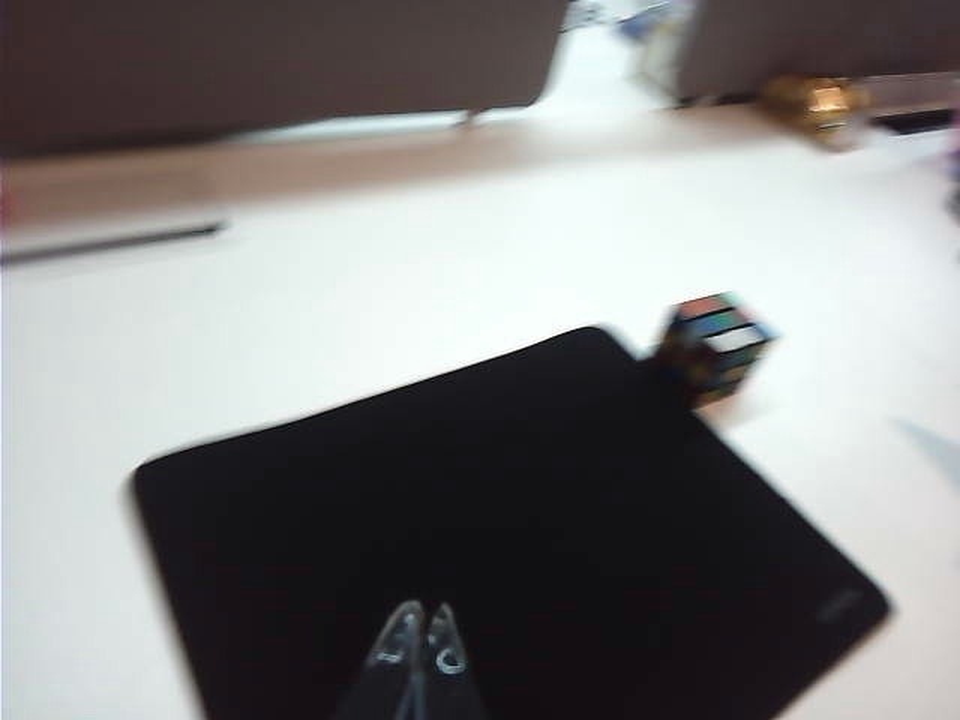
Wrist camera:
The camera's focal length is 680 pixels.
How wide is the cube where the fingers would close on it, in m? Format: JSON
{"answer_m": 0.076}
